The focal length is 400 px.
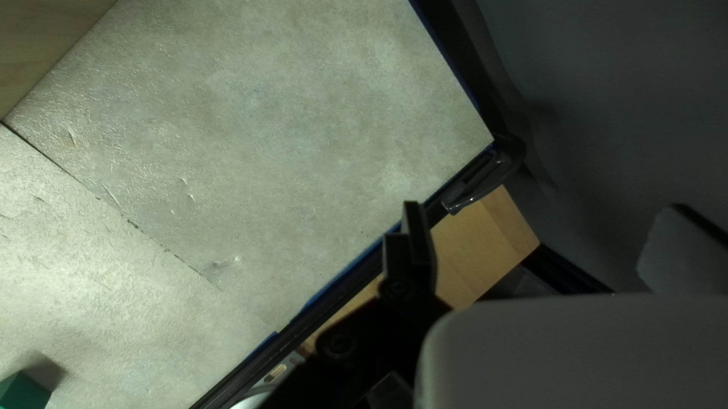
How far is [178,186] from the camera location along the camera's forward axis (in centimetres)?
34.9

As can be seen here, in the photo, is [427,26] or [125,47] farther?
[427,26]

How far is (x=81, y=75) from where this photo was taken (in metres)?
0.301

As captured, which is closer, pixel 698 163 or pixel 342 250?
pixel 698 163

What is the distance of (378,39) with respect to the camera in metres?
0.354

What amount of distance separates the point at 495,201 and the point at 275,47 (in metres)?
0.281

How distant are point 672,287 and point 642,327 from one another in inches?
3.13

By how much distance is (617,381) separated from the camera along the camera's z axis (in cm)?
6.4

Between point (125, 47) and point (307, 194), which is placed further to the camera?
point (307, 194)

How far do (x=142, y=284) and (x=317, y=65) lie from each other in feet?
0.832

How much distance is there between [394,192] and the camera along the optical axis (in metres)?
0.410

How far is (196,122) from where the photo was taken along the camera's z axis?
33.5cm

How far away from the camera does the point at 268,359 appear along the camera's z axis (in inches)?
16.67

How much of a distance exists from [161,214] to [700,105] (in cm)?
42.6

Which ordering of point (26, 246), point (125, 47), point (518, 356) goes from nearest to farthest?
point (518, 356) < point (125, 47) < point (26, 246)

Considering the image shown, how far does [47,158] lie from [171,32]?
138 mm

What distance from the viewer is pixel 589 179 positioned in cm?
46.2

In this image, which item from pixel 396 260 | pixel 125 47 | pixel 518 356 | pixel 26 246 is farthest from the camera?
pixel 26 246

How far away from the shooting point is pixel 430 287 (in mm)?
111

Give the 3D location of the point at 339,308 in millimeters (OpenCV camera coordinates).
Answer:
(-24, 106, 421)

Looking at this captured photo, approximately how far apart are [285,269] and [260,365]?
10.9 cm

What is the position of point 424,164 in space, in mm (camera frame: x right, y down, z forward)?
(62, -42, 409)

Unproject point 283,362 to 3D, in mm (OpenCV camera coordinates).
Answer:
(-85, 167, 432)
